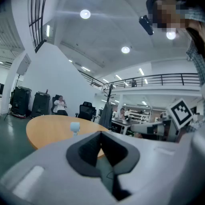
Seen from the camera, the fan near (x=74, y=127) lies at a depth of 28 cm.
The point at (x=120, y=72) lies at roughly 464 cm from the camera.
The distance from the camera to the point at (x=56, y=95) is 190 cm.
